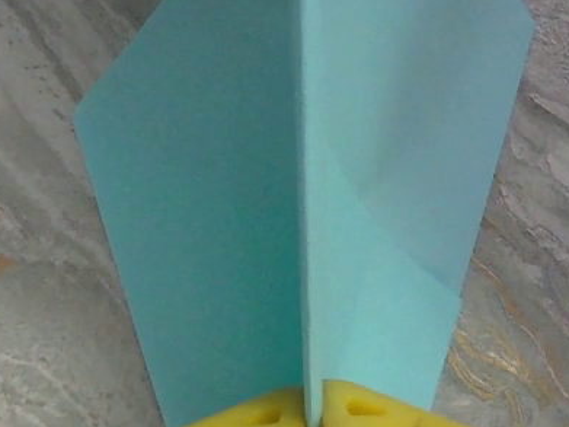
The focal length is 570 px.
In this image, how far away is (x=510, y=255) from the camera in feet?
0.464

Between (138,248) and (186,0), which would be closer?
(138,248)

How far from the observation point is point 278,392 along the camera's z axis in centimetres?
8.8

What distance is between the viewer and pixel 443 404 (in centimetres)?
12.3

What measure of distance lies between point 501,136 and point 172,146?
90mm

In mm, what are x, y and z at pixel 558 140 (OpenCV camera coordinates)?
(79, -21, 160)

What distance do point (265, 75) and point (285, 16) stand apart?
0.065ft

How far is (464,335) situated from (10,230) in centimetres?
10.0

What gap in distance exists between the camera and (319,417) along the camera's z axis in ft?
0.265

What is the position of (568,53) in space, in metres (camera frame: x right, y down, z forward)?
(0.091, -0.051, 0.175)

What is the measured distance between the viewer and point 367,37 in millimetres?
122

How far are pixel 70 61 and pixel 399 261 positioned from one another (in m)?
0.088

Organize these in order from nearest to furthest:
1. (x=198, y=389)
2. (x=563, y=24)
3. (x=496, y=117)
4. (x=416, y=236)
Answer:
(x=198, y=389), (x=416, y=236), (x=496, y=117), (x=563, y=24)

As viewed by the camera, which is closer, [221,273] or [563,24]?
[221,273]

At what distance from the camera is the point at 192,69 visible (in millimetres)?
136

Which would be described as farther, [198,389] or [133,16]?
[133,16]

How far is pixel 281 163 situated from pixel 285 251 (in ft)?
0.066

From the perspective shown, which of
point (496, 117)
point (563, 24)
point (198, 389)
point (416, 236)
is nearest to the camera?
point (198, 389)

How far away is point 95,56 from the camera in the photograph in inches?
5.28

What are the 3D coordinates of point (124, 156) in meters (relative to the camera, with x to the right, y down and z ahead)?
(-0.035, -0.012, 0.125)

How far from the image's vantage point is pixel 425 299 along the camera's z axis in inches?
4.98

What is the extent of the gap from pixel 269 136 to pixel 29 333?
6.3 cm

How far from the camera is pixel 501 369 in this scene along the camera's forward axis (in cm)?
12.9
